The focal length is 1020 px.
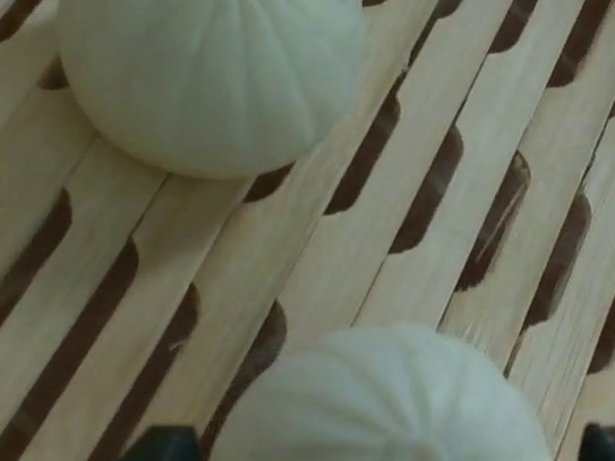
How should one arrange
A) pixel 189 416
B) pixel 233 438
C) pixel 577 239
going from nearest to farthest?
pixel 233 438 → pixel 189 416 → pixel 577 239

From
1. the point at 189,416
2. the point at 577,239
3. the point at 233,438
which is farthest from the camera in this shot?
the point at 577,239

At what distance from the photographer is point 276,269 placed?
178 millimetres

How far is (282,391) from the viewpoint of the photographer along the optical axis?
141 millimetres

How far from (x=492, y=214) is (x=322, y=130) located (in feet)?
0.129

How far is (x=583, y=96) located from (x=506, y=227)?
0.114ft

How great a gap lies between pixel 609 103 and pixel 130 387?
110 mm

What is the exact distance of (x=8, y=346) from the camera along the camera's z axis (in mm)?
165

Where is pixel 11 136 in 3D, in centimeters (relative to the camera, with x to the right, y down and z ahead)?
(-5.0, -1.6, 17.6)

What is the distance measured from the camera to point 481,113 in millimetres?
198

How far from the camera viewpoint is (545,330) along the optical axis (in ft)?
0.599

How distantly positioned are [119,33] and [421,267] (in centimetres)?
6.6

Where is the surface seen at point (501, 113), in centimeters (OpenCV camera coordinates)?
(3.8, -2.3, 19.9)

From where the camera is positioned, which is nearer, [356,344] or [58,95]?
[356,344]

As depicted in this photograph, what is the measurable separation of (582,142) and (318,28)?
0.214 ft

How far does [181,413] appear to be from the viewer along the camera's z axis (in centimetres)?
16.6

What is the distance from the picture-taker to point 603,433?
0.111m

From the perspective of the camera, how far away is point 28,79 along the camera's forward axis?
17.9 centimetres

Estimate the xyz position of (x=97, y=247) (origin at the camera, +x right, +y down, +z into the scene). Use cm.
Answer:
(-3.5, 0.3, 17.4)

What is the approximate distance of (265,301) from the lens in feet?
0.576

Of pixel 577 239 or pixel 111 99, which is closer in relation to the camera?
pixel 111 99

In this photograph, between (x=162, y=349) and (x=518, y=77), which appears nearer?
(x=162, y=349)

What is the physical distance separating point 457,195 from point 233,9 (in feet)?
0.191
